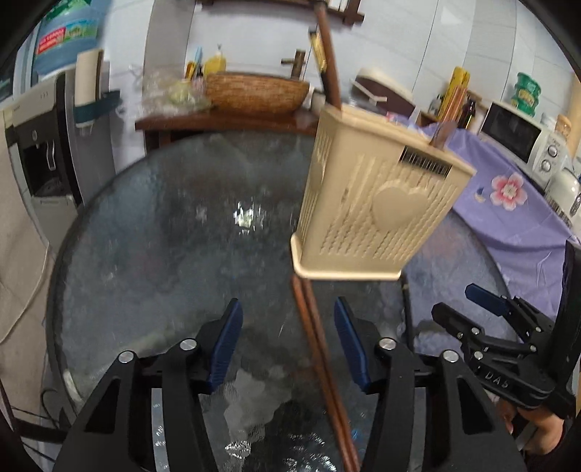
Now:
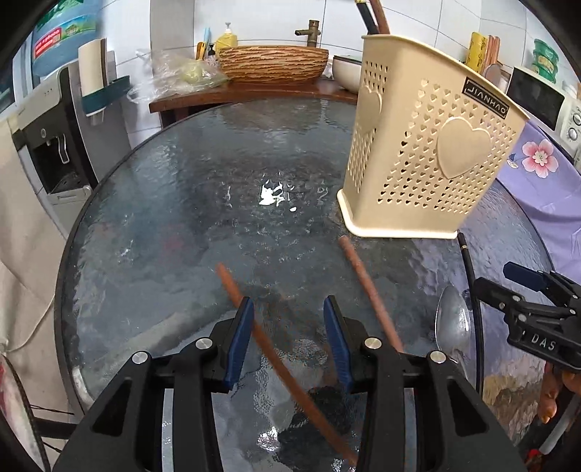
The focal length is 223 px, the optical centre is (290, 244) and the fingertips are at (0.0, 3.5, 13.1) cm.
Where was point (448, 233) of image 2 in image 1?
[391, 275]
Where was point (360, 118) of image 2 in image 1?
[310, 176]
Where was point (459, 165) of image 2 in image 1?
[395, 221]
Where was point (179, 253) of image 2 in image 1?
[156, 277]
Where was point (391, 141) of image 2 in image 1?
[331, 203]
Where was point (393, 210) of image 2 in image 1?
[334, 257]
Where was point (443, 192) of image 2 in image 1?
[380, 243]
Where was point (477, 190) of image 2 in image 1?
[416, 239]
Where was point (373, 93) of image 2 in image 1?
[320, 159]
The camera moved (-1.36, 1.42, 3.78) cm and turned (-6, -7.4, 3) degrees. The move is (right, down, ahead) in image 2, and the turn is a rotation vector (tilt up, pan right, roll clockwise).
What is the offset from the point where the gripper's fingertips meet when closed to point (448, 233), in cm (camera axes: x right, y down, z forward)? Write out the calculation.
In image 1: (391, 275)
Lens distortion: too large to triangulate
Depth by eye ~ 18.7 cm
Right of the camera ~ 16.3 cm
Down from the camera ~ -1.1 cm
From the fingertips = (right, down, depth) - fingertips = (16.3, -1.1, 18.7) - (0.0, 3.5, 13.1) = (16.3, -4.6, 5.6) cm
If I closed now, would that point be between the fingertips? no
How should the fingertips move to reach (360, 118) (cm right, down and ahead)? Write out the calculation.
In image 1: (310, 176)
Lens distortion: too large to triangulate
Depth by eye ~ 14.3 cm
Right of the camera ~ 5.3 cm
Down from the camera ~ -9.5 cm
From the fingertips = (right, down, depth) - fingertips = (5.3, -9.5, 14.3) - (0.0, 3.5, 13.1) = (5.3, -13.0, 1.2) cm
If I closed now, would that point be between the fingertips? no
